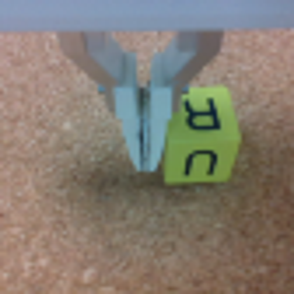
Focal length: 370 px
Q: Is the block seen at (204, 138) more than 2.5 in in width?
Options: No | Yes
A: No
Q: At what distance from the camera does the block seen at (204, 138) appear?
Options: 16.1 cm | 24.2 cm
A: 16.1 cm
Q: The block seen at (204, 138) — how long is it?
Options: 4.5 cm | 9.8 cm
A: 4.5 cm
